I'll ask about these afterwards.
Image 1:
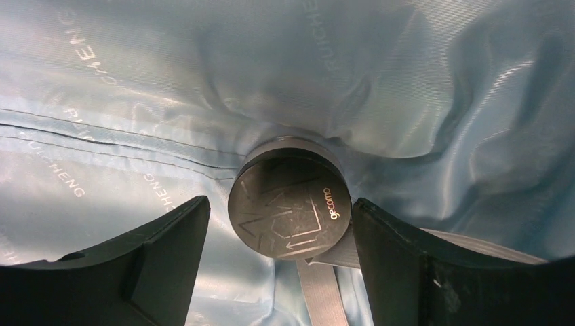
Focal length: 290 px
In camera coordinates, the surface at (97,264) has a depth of 0.064 m.
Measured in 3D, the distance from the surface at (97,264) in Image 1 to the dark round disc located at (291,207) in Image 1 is 0.092 m.
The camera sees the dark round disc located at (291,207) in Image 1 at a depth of 0.144 m.
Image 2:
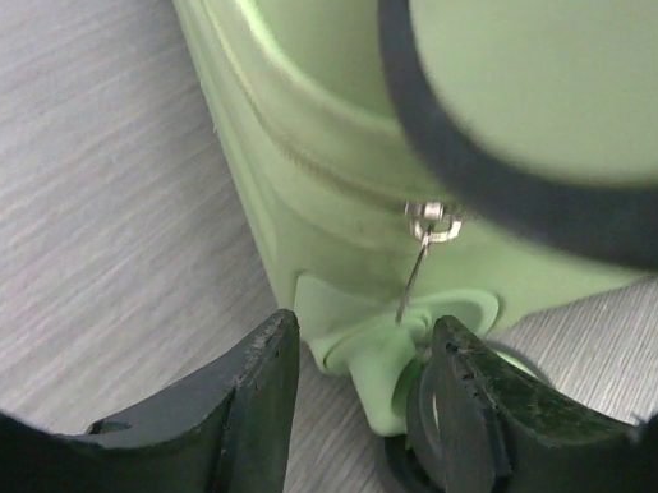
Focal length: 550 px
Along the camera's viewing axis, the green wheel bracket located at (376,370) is 0.186 m out.
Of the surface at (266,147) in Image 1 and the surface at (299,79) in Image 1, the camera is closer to the surface at (299,79) in Image 1.
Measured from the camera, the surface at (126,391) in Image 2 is 0.214 m away.
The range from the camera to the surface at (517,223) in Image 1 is 0.111 m.
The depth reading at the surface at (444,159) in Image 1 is 0.125 m.
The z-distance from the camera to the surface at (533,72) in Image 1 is 0.109 m.
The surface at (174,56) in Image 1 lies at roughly 0.117 m from the camera.
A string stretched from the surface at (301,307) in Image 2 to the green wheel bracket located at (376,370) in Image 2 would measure 0.034 m.
